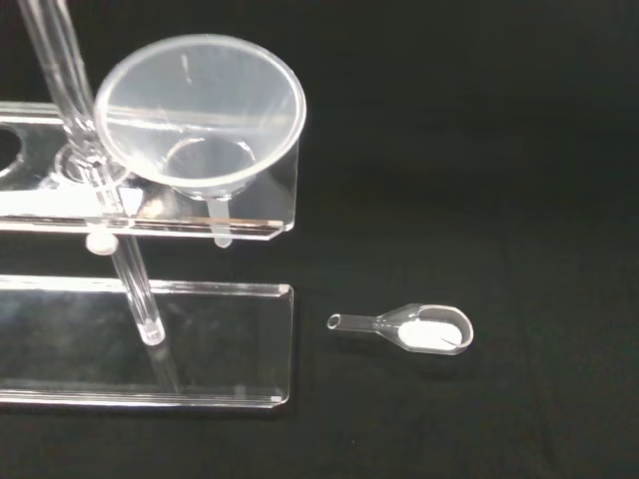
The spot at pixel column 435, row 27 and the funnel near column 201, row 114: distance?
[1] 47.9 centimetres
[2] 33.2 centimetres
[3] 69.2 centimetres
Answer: 1
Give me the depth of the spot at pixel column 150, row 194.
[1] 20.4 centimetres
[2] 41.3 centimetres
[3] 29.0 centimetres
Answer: 3
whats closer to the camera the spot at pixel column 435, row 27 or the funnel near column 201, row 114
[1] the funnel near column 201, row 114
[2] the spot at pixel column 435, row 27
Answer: 1
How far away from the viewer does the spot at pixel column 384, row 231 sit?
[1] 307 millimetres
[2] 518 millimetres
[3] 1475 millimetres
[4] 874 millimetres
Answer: 2
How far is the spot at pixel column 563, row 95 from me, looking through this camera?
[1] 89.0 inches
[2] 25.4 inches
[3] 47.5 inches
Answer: 2
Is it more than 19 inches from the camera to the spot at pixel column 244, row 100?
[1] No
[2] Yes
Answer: 1
